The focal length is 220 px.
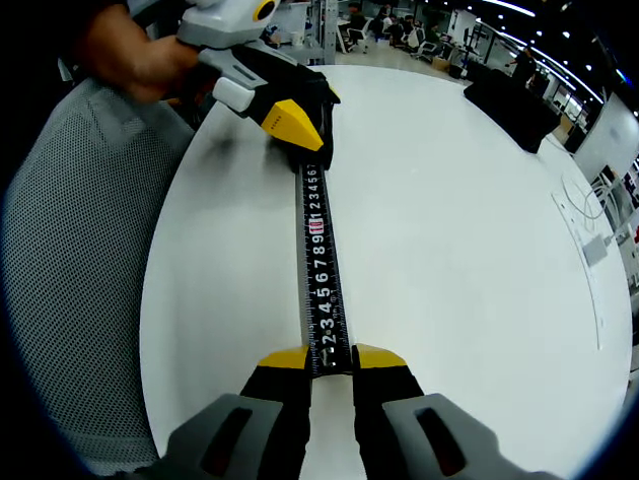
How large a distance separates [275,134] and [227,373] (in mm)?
185

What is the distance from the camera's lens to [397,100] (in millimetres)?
289

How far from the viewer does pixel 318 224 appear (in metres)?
0.155

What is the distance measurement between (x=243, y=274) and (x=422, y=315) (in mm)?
132

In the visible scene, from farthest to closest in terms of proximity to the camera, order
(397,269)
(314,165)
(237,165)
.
1. (237,165)
2. (314,165)
3. (397,269)

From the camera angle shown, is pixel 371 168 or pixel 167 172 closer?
pixel 371 168

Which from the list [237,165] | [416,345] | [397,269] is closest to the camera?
[416,345]

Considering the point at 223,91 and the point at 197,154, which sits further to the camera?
the point at 197,154

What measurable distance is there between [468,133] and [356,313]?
326mm

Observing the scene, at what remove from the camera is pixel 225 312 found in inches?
5.42

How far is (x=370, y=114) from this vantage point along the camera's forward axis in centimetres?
25.9

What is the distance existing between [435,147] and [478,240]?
0.132m

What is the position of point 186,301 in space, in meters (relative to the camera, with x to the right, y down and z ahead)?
(-0.105, 0.048, 0.141)

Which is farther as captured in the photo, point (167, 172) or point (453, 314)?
point (167, 172)

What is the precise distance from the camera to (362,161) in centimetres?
20.7

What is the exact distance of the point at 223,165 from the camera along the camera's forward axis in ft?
0.699

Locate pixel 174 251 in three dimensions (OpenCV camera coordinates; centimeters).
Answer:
(-13.1, 0.9, 16.3)

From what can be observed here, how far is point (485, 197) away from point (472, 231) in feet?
0.206

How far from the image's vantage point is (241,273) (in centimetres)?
15.2

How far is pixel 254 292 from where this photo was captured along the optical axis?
0.475 ft

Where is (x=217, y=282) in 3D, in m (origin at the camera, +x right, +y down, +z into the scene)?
(-0.078, 0.032, 0.149)

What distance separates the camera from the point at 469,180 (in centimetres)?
19.8

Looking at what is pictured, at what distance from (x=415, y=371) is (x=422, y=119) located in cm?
32.0
